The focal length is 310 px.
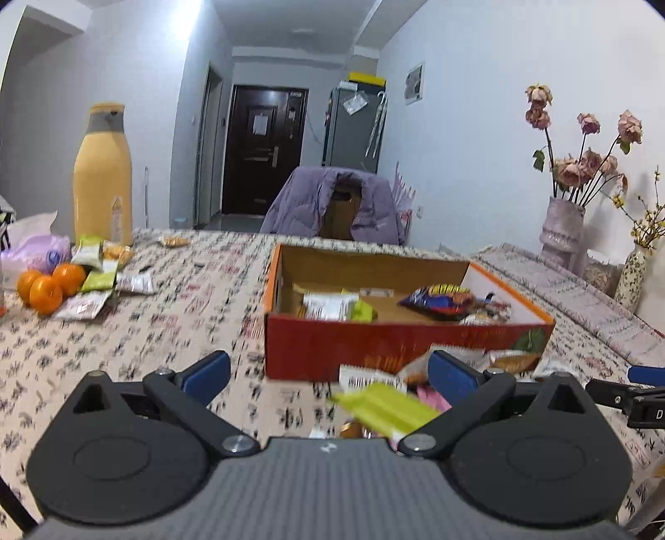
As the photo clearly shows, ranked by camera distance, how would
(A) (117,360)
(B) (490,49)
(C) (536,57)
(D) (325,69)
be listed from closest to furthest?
(A) (117,360), (C) (536,57), (B) (490,49), (D) (325,69)

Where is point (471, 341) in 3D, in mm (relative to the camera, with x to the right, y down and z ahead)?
(140, 64, 279)

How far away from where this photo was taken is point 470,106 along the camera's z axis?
1.39 meters

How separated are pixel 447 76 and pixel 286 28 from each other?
8.593 ft

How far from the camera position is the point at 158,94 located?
210.9 cm

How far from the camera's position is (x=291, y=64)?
3.93 meters

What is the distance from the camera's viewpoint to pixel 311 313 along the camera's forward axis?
1.069 feet

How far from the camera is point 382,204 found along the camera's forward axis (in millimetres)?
1341

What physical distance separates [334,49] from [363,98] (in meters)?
1.59

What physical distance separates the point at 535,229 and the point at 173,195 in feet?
9.23

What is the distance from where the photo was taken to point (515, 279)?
67.8 cm

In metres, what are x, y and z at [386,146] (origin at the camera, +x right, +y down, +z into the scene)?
(0.558, -1.279, 2.832)

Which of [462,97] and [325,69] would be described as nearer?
[462,97]

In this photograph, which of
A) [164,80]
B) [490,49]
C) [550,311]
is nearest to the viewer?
[550,311]

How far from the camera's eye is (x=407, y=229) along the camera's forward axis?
7.432 ft

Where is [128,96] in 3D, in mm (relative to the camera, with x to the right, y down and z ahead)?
(-1851, -1658, 2043)

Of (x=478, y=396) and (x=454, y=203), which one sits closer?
(x=478, y=396)

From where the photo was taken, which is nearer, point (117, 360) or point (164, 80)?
point (117, 360)

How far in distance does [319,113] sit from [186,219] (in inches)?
106.82

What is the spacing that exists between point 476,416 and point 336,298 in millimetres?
278

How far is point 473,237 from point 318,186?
803mm

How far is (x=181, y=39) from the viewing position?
194.8cm

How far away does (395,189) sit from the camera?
2.57 metres
